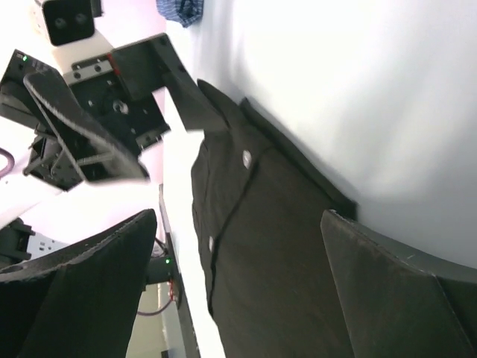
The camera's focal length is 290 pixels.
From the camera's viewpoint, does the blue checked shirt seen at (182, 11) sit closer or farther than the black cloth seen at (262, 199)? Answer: Farther.
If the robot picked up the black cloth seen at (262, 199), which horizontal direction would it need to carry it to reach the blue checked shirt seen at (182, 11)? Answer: Left.
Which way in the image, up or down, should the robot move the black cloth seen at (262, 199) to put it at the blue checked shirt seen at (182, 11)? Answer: Up.
